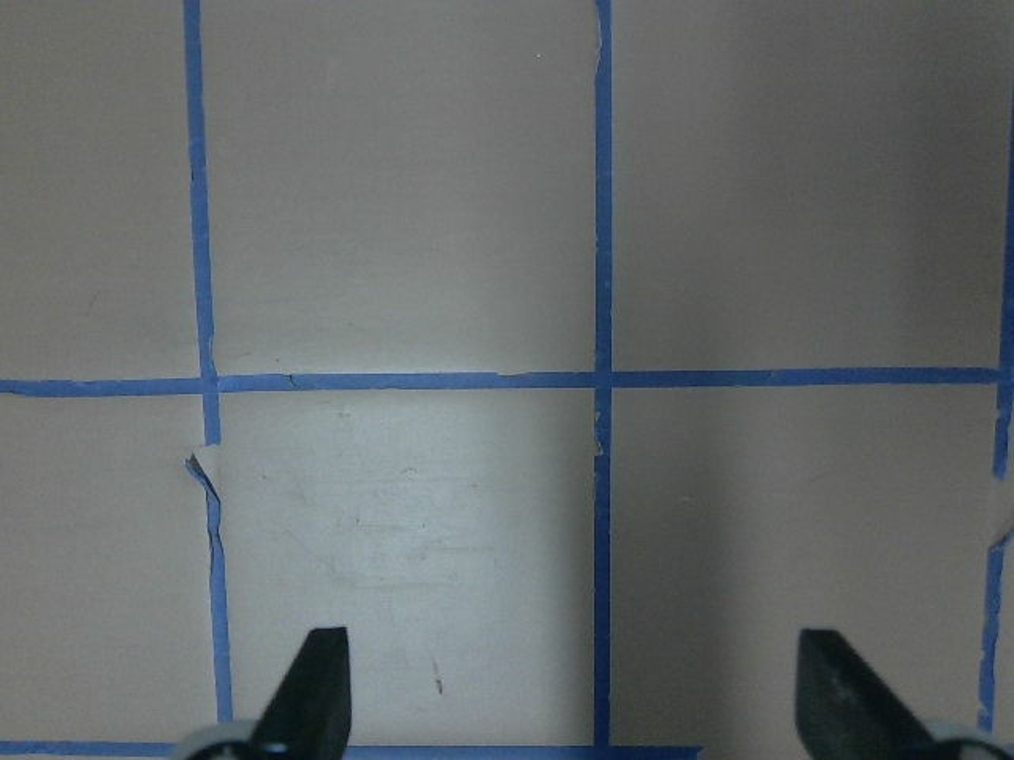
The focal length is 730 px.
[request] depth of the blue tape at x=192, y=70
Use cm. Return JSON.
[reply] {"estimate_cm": 43}
